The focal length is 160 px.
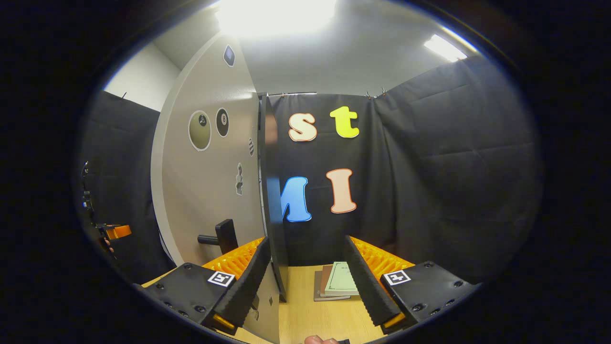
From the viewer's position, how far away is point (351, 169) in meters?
0.951

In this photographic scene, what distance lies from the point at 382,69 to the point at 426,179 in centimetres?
98.6

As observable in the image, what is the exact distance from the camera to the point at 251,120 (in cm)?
36.2

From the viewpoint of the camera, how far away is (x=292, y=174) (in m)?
0.900

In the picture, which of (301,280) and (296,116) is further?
(296,116)

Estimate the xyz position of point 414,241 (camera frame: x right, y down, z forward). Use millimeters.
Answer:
(574, 397, 592)

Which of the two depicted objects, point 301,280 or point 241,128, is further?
point 301,280

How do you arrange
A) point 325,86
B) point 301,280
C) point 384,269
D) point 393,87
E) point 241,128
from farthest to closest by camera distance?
point 325,86, point 393,87, point 301,280, point 241,128, point 384,269

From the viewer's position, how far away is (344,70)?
3.208ft

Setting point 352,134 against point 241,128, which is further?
point 352,134

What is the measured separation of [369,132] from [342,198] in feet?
1.865

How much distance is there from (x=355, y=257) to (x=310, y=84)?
133.0 cm

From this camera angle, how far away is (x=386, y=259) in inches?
3.45

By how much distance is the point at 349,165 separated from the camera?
0.956 meters

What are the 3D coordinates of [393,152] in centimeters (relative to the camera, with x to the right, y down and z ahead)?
(54.3, -16.6, 83.0)

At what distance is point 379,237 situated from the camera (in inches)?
32.09

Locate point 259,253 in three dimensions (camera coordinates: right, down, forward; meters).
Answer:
(-0.042, 0.079, 0.114)

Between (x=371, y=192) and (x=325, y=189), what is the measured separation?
0.300 meters

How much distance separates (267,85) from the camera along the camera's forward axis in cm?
101.7

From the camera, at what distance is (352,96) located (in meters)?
1.064

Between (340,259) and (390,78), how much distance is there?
1594 millimetres

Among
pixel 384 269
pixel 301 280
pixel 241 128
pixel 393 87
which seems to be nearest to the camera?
pixel 384 269

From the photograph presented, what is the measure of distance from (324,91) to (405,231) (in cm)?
127.5
